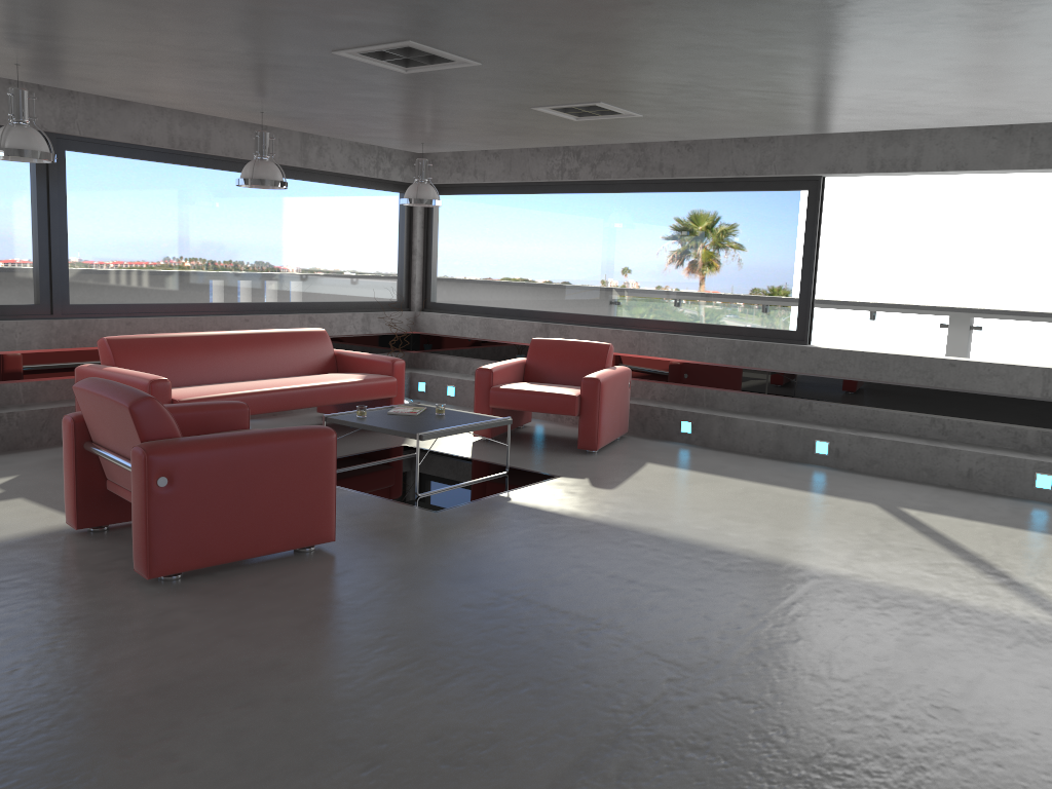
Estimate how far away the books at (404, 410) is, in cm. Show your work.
Endpoints: (389, 409), (424, 410)
True span ≈ 27.0 cm
Span in the image = sqrt((424 - 389)^2 + (410 - 409)^2) = 35 px
Focal length ≈ 910 px
Distance = focal length * true span / span in the image = 910 * 27.0 / 35 = 702.0 cm
